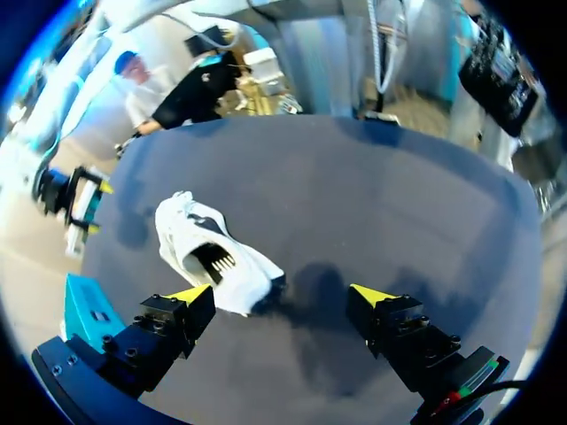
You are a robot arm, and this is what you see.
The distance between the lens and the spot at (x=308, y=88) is 567 mm.
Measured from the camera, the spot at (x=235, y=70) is 1844 mm away.
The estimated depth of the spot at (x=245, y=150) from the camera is 389 mm.
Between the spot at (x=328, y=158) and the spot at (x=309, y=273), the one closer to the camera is the spot at (x=309, y=273).
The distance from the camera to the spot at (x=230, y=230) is 321 mm.
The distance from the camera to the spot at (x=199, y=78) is 703 mm.
